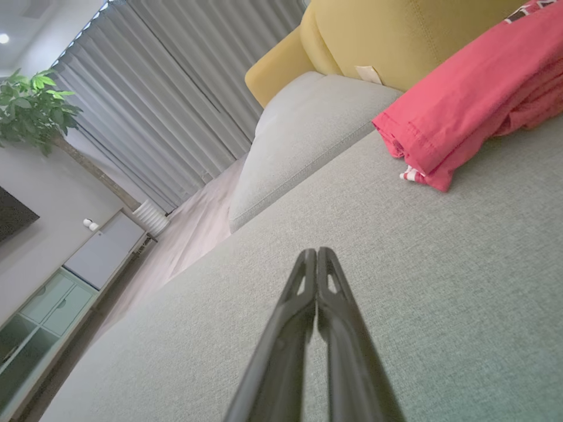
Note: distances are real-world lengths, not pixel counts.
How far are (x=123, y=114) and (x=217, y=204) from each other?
2.057 metres

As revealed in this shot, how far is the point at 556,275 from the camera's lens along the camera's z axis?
13.3 centimetres

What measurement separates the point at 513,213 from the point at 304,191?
284mm

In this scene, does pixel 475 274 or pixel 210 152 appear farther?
pixel 210 152

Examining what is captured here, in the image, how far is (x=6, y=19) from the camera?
2968mm

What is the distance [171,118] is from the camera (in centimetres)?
384.4

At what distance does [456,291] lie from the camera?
161 millimetres

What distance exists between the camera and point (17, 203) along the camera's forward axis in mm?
2543

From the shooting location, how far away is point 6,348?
176.4 cm

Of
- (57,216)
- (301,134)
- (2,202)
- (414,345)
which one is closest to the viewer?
(414,345)

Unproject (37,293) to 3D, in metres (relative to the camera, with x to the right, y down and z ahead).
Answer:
(-1.606, 0.549, 1.989)

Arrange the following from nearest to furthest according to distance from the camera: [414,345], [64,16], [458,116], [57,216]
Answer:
[414,345]
[458,116]
[57,216]
[64,16]

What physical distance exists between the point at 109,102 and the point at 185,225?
199.4 centimetres

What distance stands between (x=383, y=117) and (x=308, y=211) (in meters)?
0.145

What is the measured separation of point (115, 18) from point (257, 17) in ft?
5.021

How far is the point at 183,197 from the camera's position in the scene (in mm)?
4300

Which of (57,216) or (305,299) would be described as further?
(57,216)

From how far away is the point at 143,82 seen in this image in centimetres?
367.4

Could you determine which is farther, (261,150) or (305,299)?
(261,150)

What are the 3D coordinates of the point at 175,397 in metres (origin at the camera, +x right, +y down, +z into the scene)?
(-0.099, 0.173, 0.263)

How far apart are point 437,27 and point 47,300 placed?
2557 millimetres

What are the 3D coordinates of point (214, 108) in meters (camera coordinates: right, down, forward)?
(-0.815, -1.267, 3.803)

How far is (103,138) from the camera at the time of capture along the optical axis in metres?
3.946
